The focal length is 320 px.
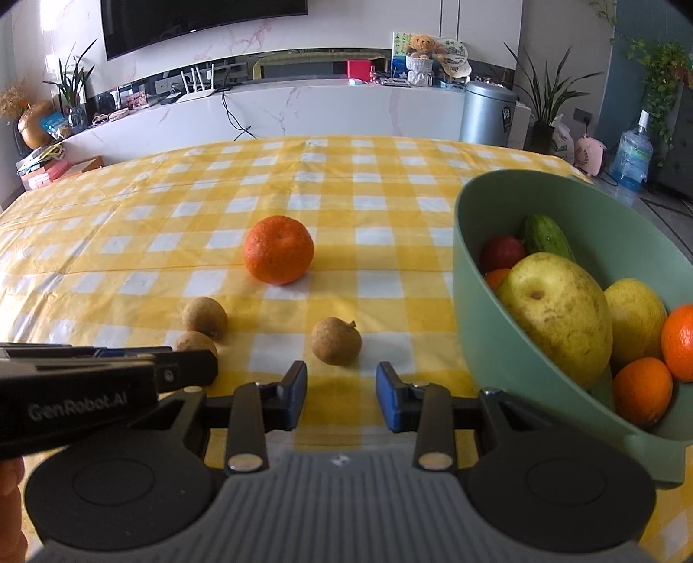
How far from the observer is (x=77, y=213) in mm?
325

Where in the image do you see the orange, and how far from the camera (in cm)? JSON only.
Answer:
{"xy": [278, 249], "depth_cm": 20.2}

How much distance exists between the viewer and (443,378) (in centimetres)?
17.0

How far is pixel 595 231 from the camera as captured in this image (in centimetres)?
19.2

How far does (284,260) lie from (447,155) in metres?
0.317

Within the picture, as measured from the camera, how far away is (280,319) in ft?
0.666

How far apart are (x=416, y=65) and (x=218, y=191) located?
1.574m

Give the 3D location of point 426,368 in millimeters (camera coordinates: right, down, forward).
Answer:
(48, 43, 176)

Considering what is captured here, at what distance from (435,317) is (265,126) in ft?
5.252

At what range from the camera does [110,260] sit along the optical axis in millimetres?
248

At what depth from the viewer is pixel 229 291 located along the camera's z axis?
0.720 ft

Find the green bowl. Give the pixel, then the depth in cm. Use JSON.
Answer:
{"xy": [490, 345], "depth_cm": 11.2}

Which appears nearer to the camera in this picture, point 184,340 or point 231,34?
point 184,340

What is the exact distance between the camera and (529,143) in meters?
1.534

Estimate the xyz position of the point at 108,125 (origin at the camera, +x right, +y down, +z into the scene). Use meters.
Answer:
(-1.366, -0.974, 1.340)

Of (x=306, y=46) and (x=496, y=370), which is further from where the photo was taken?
(x=306, y=46)

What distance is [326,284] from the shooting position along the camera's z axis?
0.224 metres

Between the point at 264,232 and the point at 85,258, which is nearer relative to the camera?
the point at 264,232

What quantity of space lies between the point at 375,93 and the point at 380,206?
1404 mm
